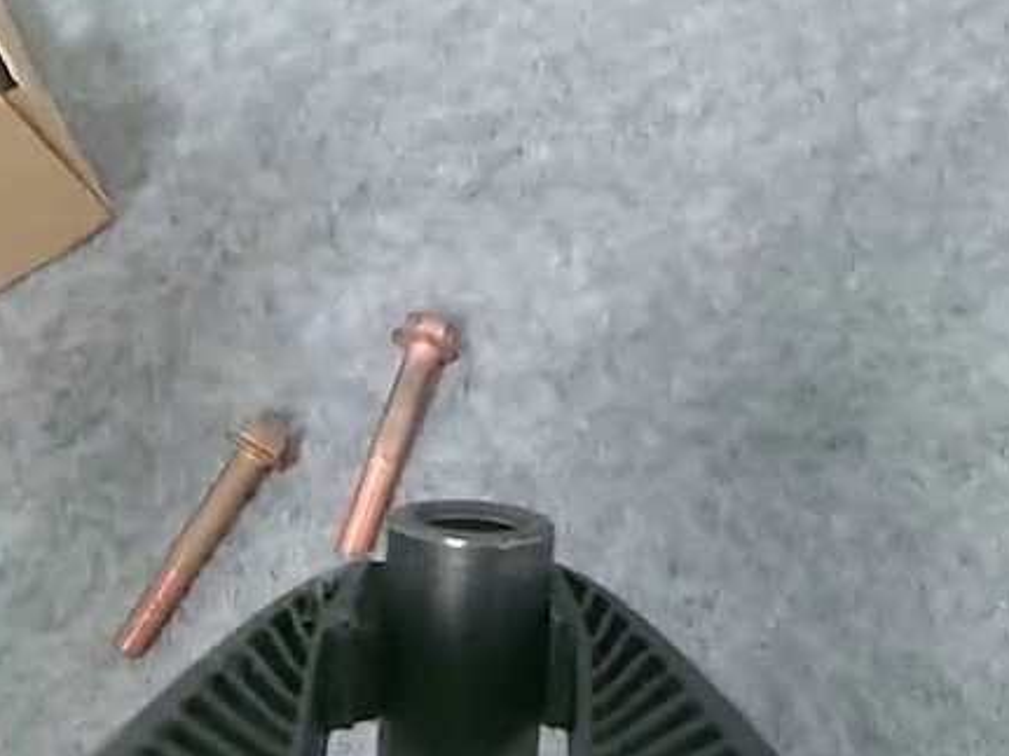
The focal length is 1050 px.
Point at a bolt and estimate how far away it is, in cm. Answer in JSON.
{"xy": [429, 340], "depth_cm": 31.0}
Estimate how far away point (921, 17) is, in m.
0.345
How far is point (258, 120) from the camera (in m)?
0.362
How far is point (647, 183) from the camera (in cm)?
33.5
